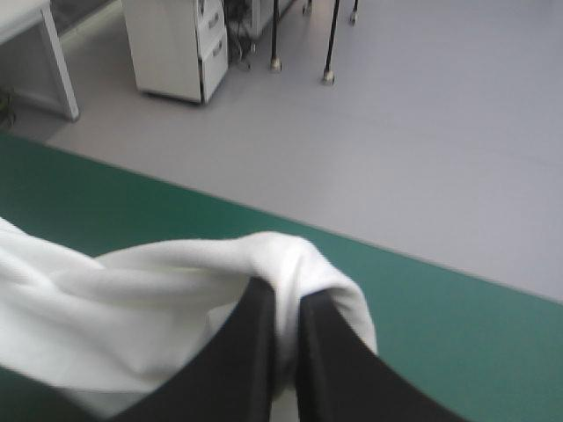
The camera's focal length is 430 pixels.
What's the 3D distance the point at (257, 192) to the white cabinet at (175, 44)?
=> The distance from the point at (257, 192) to the white cabinet at (175, 44) is 0.899 m.
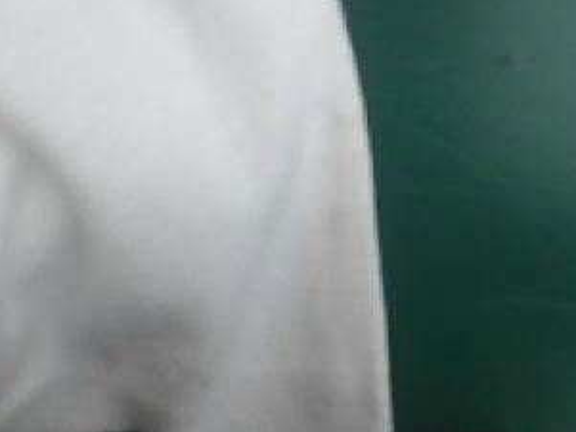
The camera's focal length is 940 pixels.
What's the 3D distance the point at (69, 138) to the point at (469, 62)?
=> The distance from the point at (69, 138) to the point at (469, 62) is 0.042 m.
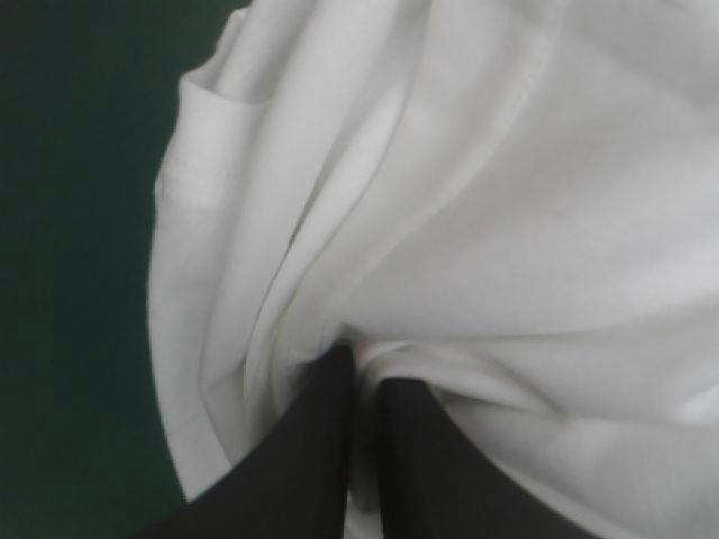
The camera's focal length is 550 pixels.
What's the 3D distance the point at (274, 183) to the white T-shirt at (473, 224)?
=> The distance from the point at (274, 183) to the white T-shirt at (473, 224) is 0.042 m.
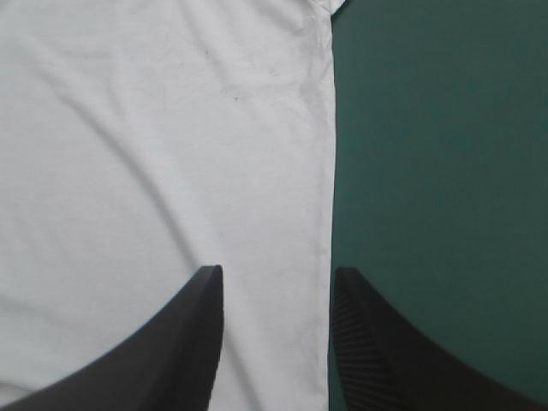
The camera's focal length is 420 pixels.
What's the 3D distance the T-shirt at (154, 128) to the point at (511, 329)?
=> The distance from the T-shirt at (154, 128) to the point at (511, 329) is 0.334 m.
